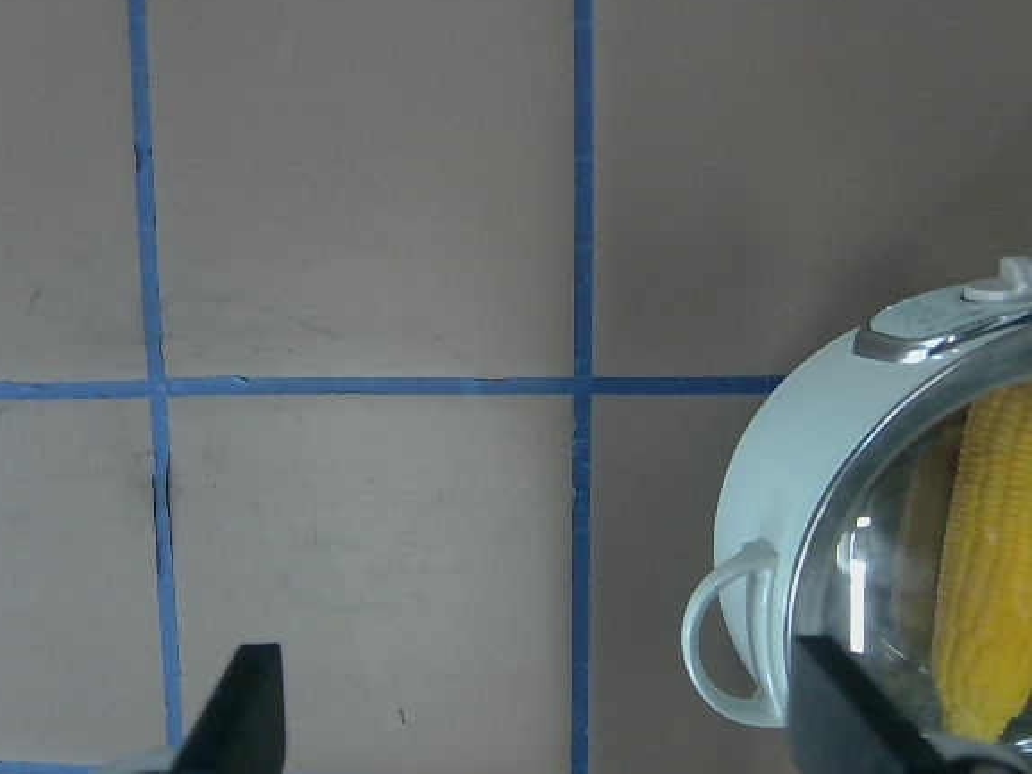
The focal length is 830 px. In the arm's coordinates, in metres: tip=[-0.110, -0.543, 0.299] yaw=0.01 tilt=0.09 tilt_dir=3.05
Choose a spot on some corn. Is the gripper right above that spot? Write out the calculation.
Corn: pixel (982, 628)
Where the gripper would land: (534, 414)
Error right in the image ≈ 0.196 m
Error up in the image ≈ -0.081 m
Image right, in the arm's axes = (cos(yaw), sin(yaw)) = (cos(0.01), sin(0.01)) = (1.000, 0.010)
Image up, in the arm's axes = (-sin(yaw), cos(yaw)) = (-0.010, 1.000)
Move = error right × image right + error up × image up = 0.196 × (1.000, 0.010) + (-0.081) × (-0.010, 1.000) = (0.197, -0.079) m
Target = tip + move = (-0.110, -0.543) + (0.197, -0.079) = (0.087, -0.622) m
Length of the move = √(0.197² + (-0.079)²) = 0.212 m
Lined up (within 0.02 m)? 0.212 ≥ 0.02, so no
